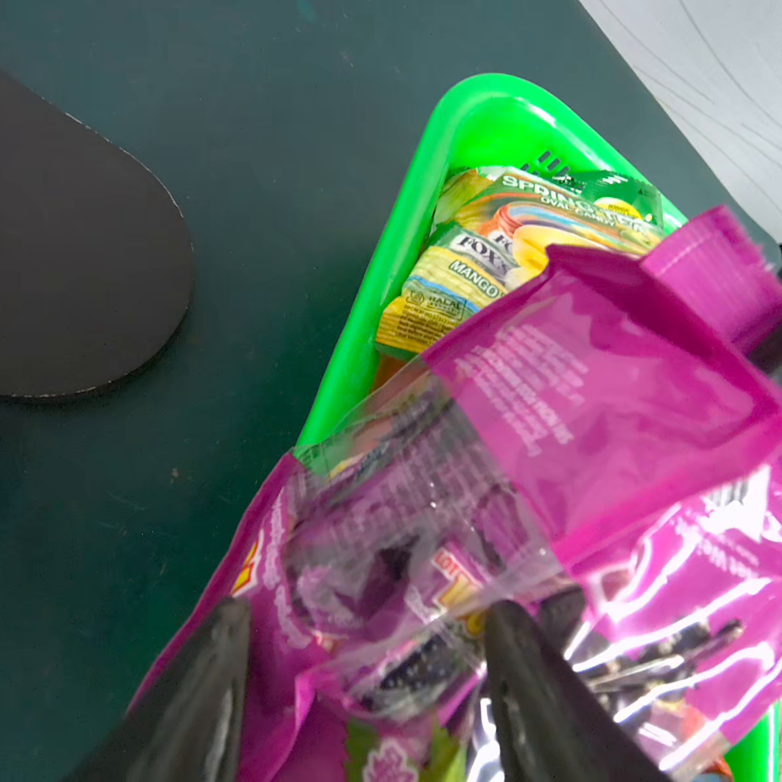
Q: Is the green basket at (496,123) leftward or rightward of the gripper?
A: right
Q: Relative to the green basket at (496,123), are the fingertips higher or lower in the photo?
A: lower
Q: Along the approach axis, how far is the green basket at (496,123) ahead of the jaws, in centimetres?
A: about 19.3 centimetres
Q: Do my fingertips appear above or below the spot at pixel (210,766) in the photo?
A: above
